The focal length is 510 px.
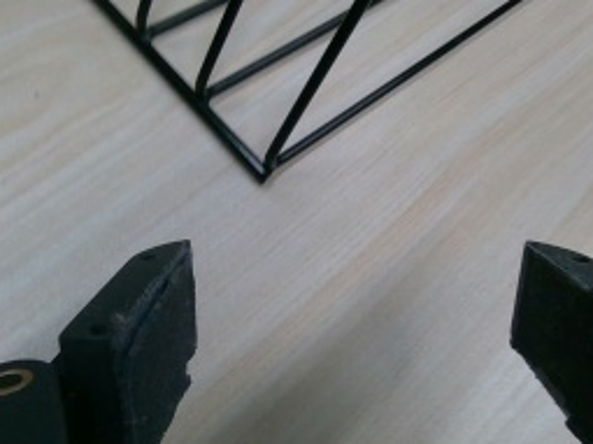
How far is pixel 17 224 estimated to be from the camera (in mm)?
139

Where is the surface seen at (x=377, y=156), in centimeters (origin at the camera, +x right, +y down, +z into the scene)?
(2.7, -2.1, 16.7)

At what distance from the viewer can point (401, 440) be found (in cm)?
13.0

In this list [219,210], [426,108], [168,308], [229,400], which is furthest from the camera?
[426,108]

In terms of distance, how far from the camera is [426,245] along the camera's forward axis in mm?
156

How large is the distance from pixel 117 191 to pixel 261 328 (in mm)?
58

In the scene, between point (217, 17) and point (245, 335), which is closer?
point (245, 335)

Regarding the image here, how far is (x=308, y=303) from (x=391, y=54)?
0.102m

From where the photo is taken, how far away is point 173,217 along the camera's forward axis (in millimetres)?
147

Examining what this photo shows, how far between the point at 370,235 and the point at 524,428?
6.9 cm

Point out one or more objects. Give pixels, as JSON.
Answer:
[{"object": "wire rack", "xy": [268, 163]}]

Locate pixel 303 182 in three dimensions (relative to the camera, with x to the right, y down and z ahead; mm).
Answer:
(2, -12, 159)

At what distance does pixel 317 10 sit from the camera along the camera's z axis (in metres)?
0.192

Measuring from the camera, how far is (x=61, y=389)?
0.214 feet

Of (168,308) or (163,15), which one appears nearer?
(168,308)

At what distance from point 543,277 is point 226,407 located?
0.269ft

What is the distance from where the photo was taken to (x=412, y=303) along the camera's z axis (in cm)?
14.7

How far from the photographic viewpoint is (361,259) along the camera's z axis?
15.0cm
